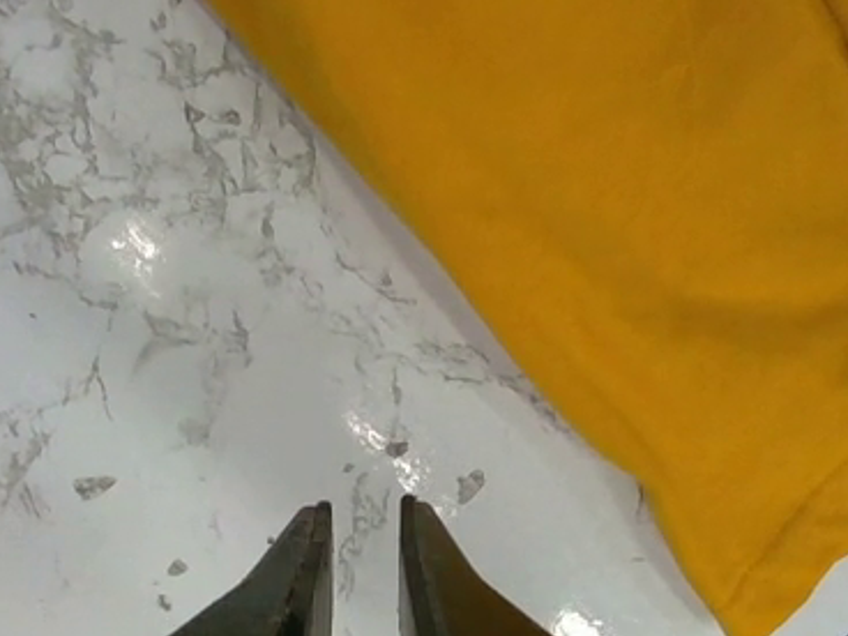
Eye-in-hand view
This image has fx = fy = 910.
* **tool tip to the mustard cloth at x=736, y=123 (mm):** 150
